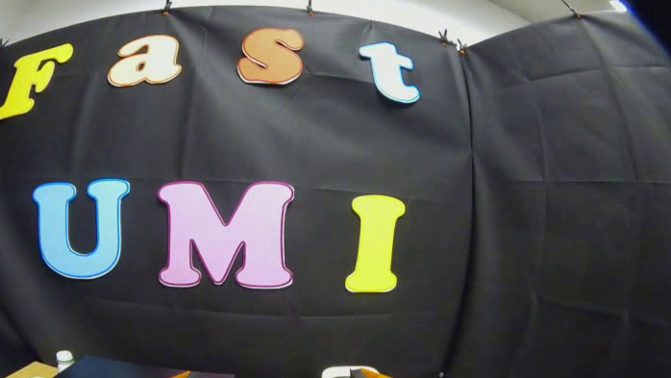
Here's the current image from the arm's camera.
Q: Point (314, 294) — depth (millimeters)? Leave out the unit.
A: 796
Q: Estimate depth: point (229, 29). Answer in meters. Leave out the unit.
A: 0.824
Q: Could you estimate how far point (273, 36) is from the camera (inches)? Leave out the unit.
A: 33.9
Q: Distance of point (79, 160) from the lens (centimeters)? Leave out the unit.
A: 66.9
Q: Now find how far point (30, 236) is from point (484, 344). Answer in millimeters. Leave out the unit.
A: 1471
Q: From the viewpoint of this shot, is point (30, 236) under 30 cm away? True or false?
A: false
